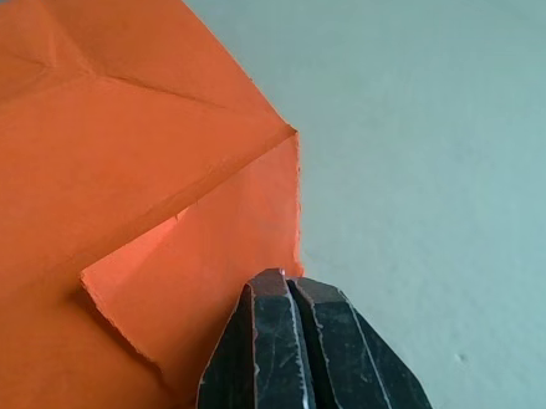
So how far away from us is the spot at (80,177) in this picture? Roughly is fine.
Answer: I'd say 11 centimetres.
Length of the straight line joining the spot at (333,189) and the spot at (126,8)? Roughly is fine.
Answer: Around 9 centimetres.
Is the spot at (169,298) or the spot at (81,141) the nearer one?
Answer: Pretty sure it's the spot at (169,298).
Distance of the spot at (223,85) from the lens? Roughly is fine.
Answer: Roughly 14 centimetres.
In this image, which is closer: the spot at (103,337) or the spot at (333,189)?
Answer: The spot at (103,337) is closest.
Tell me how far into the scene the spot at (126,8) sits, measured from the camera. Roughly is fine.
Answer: That's 16 centimetres.
